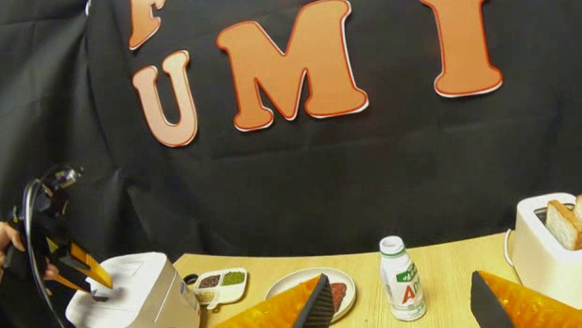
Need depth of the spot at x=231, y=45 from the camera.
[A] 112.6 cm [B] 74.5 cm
B

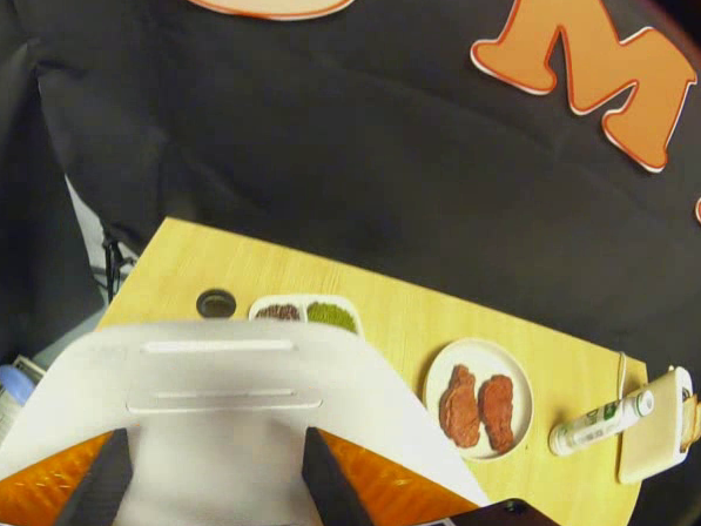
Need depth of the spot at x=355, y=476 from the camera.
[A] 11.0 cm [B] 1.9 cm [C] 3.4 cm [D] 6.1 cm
A

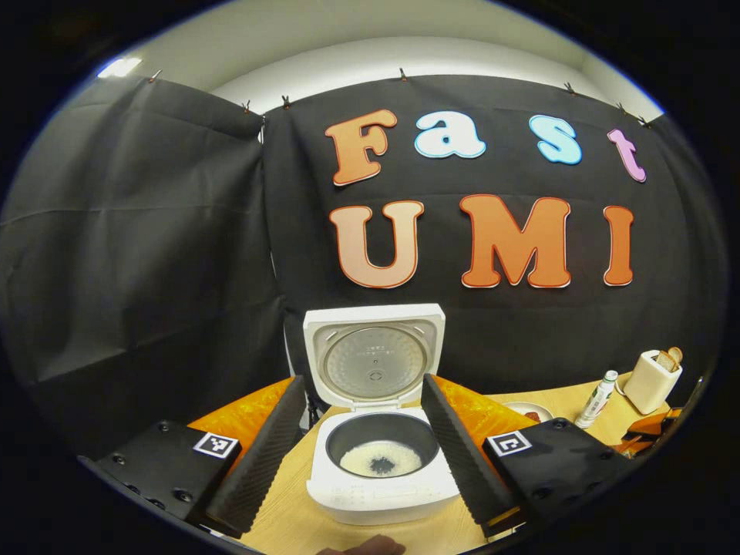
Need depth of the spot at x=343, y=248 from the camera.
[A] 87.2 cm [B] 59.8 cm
A

